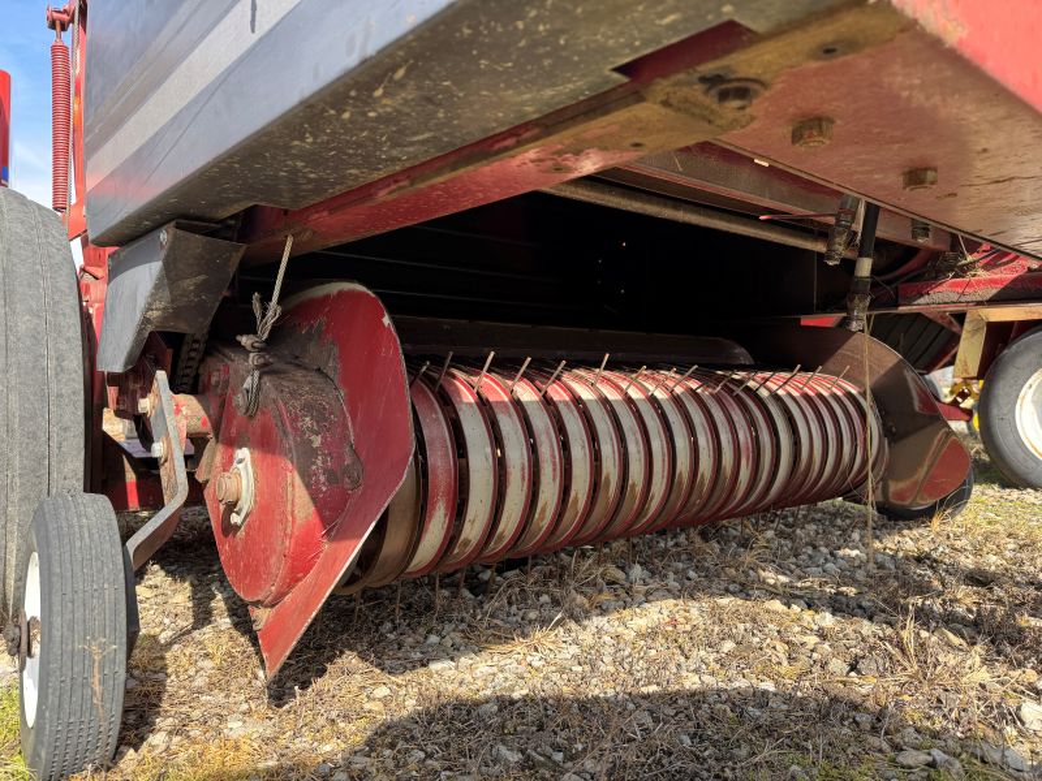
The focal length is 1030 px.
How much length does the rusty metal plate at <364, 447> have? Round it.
2 feet
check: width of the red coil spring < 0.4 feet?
Yes
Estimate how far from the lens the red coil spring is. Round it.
8 feet
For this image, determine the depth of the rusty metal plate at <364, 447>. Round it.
5 feet
